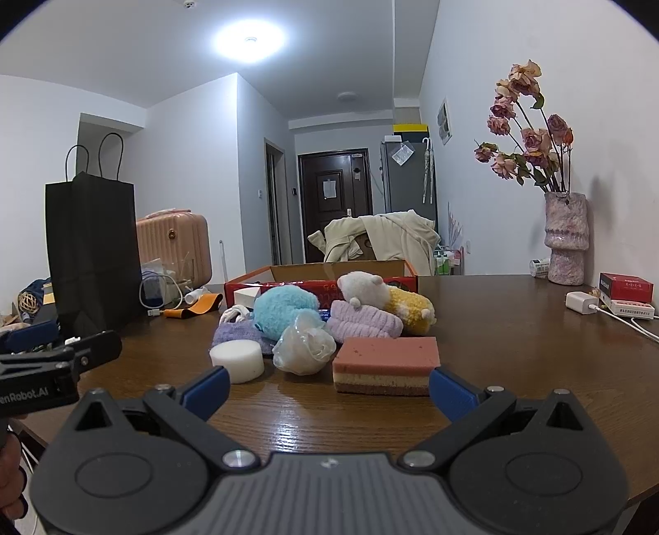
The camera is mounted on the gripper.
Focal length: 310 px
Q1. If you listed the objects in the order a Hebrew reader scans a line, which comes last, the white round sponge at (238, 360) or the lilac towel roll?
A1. The white round sponge

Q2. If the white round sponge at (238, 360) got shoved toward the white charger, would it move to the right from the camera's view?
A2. Yes

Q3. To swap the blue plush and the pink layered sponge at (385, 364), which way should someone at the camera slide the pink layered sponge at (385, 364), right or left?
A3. Left

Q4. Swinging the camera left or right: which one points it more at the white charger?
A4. Right

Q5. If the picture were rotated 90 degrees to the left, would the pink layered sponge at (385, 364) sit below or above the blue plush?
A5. Above

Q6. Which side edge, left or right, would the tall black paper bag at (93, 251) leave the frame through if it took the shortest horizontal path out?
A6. Left

